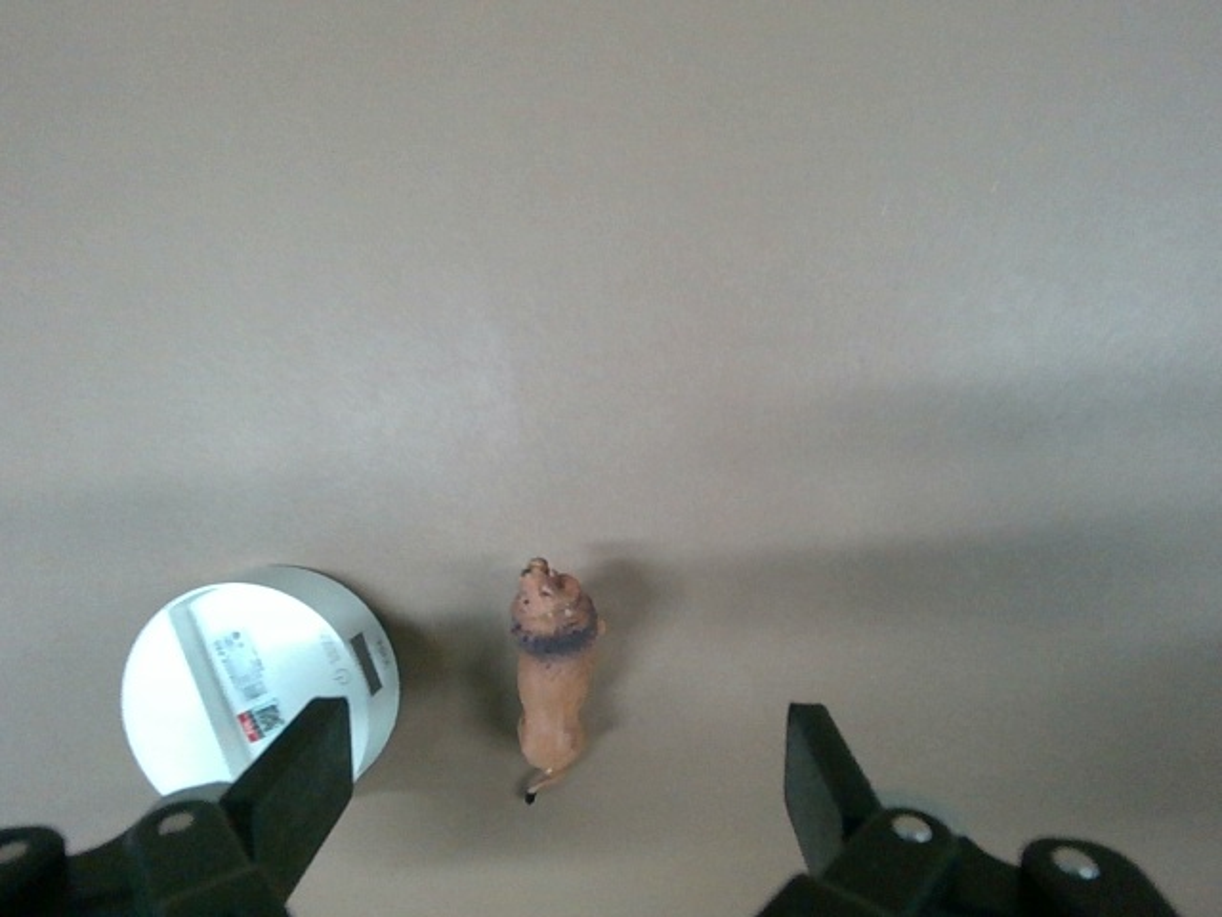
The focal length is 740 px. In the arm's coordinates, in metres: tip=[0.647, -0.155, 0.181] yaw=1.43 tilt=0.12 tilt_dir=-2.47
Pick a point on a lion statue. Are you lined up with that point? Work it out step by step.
Lion statue: pixel (550, 673)
Where the gripper would land: (629, 596)
Offset right in the picture ≈ -0.027 m
Offset up in the picture ≈ -0.020 m
Picture right, in the arm's axes = (cos(yaw), sin(yaw)) = (cos(1.43), sin(1.43)) = (0.140, 0.990)
Picture up, in the arm's axes = (-sin(yaw), cos(yaw)) = (-0.990, 0.140)
Move = offset right × picture right + offset up × picture up = -0.027 × (0.140, 0.990) + (-0.020) × (-0.990, 0.140) = (0.016, -0.030) m
New position = tip + move = (0.647, -0.155) + (0.016, -0.030) = (0.663, -0.185) m
Distance to move = √(0.016² + (-0.030)²) = 0.034 m
Lined up (within 0.02 m)? 0.034 ≥ 0.02, so no
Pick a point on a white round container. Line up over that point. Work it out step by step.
White round container: pixel (258, 677)
Where the gripper would land: (629, 596)
Offset right in the picture ≈ -0.164 m
Offset up in the picture ≈ -0.029 m
Picture right, in the arm's axes = (cos(yaw), sin(yaw)) = (cos(1.43), sin(1.43)) = (0.140, 0.990)
Picture up, in the arm's axes = (-sin(yaw), cos(yaw)) = (-0.990, 0.140)
Move = offset right × picture right + offset up × picture up = -0.164 × (0.140, 0.990) + (-0.029) × (-0.990, 0.140) = (0.006, -0.166) m
New position = tip + move = (0.647, -0.155) + (0.006, -0.166) = (0.653, -0.321) m
Distance to move = √(0.006² + (-0.166)²) = 0.166 m
Lined up before moving (within 0.02 m)? 0.166 ≥ 0.02, so no
